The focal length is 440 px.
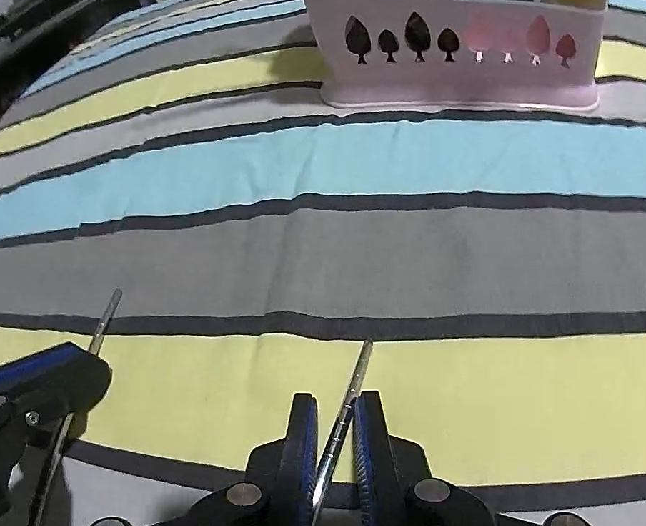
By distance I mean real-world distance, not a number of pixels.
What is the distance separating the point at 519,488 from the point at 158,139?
0.760ft

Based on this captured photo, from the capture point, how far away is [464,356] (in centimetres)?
12.2

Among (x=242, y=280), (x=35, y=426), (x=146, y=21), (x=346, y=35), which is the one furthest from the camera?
(x=146, y=21)

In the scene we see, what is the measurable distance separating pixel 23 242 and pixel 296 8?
0.259 m

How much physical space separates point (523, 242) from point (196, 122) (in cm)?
17.9

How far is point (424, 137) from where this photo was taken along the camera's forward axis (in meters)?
0.179

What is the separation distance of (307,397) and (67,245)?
154mm

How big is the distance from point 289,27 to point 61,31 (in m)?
1.151

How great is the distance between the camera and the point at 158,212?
0.620 feet

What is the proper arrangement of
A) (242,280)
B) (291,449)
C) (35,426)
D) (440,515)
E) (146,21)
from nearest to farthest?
(440,515)
(291,449)
(35,426)
(242,280)
(146,21)

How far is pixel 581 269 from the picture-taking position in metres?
0.129

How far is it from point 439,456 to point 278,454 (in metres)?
0.045

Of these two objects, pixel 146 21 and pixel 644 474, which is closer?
pixel 644 474

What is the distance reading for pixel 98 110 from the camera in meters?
0.278

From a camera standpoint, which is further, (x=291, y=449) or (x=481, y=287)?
(x=481, y=287)

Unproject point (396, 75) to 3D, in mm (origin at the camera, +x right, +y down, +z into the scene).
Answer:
(35, -90, 195)

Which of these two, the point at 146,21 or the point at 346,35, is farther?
the point at 146,21

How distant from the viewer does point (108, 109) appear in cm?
27.3

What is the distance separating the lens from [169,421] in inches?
5.08

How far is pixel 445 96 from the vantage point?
0.192 meters

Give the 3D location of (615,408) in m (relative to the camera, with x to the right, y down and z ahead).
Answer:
(0.084, 0.040, 0.100)

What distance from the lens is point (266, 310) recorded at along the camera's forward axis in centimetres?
14.6

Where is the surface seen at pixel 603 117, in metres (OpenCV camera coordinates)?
(0.131, -0.071, 0.168)
